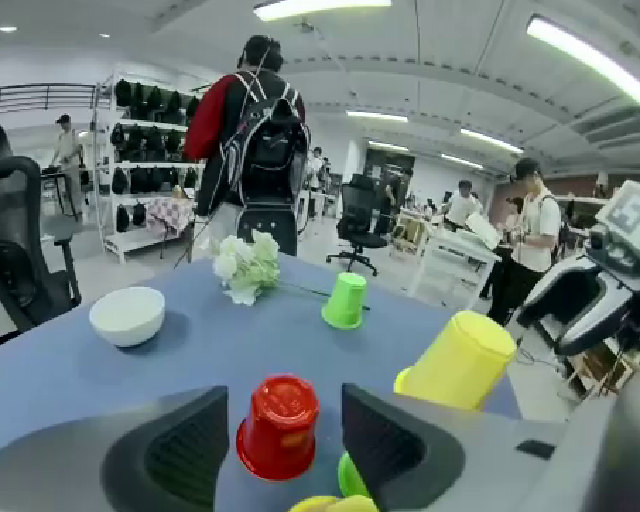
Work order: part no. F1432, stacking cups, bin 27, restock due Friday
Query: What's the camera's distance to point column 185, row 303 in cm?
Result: Approx. 31 cm.
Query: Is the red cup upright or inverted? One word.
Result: Inverted
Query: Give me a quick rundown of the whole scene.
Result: A gripper is reaching over a blue tabletop holding colored cups, a white bowl and some white flowers. Behind it is a busy, bright workspace with several people, office chairs, and a white shelf of dark items. Someone with a large backpack stands just beyond the table with their back to the camera.
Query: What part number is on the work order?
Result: Part no. F1432
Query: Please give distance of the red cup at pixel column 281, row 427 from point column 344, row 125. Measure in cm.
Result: Approx. 622 cm.
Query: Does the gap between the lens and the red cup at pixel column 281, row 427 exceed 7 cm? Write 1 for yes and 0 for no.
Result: 1
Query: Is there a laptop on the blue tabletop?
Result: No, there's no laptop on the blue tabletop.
